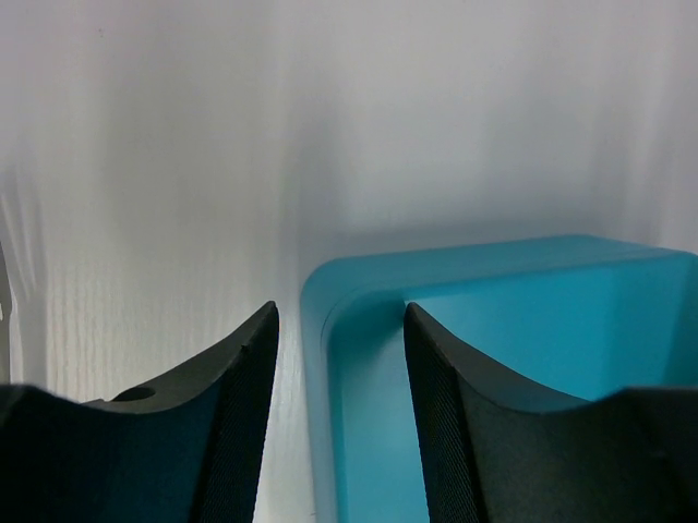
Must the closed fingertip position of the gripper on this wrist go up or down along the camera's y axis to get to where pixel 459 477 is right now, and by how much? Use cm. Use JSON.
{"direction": "down", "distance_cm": 2.2}

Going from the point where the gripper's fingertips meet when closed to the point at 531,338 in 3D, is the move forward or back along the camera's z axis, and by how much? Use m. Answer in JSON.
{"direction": "forward", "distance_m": 0.019}

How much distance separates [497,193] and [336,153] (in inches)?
3.50

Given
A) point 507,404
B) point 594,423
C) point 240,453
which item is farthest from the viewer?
point 240,453

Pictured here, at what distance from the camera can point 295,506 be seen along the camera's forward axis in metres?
0.23

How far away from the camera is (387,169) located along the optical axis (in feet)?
0.68

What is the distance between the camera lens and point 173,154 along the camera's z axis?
0.18 m

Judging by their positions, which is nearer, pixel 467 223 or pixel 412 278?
pixel 412 278

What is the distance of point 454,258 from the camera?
19.8cm

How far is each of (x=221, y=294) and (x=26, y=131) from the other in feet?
0.33

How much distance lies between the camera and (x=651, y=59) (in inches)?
9.22

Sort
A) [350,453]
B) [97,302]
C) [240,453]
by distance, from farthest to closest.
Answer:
1. [97,302]
2. [350,453]
3. [240,453]

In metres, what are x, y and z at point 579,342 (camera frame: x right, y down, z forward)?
(0.094, 0.032, 0.175)

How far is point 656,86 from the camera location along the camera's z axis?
23.8cm

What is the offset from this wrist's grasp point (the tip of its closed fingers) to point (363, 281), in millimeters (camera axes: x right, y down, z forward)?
(9, -11, 16)

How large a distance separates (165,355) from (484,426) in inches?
6.63

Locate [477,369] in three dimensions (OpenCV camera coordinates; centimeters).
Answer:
(2.7, 2.2, 9.0)

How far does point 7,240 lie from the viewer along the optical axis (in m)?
0.17

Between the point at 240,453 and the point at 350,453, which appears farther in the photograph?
the point at 350,453

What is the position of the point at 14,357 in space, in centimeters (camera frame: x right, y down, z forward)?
(-14.2, 4.0, 18.0)

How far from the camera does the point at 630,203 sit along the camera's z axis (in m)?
0.25

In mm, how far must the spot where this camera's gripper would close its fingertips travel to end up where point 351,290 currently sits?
13

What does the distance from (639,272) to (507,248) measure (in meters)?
0.06

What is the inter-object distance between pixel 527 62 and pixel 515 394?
198 mm

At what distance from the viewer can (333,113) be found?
0.640ft

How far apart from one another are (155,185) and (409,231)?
119 millimetres

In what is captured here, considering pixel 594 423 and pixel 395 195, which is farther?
pixel 395 195
